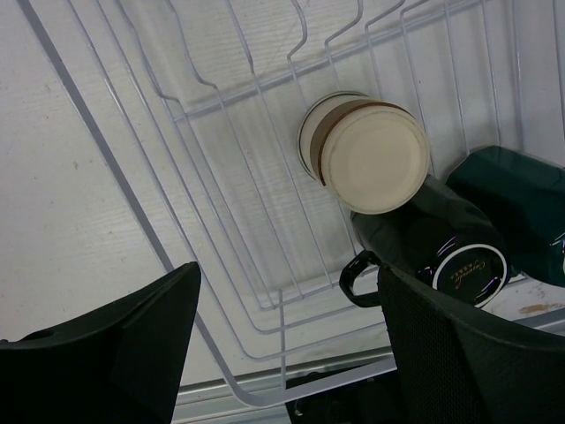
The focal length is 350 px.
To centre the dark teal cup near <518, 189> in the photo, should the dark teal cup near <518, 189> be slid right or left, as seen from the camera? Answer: left
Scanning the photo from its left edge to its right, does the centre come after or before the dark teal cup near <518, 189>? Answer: before
